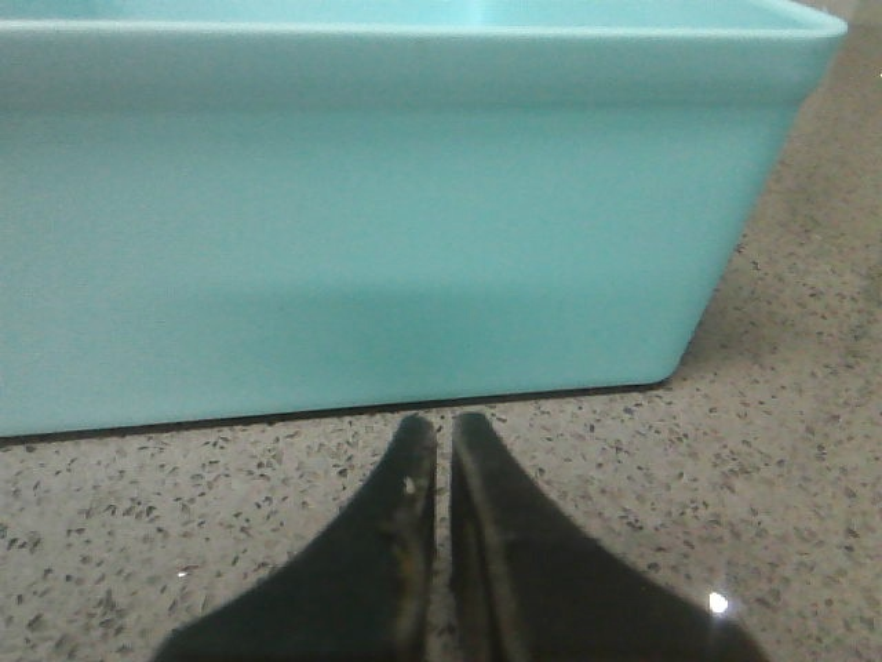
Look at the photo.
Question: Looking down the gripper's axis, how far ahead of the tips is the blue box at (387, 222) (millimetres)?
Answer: 46 millimetres

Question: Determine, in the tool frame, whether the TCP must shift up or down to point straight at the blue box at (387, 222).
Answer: up

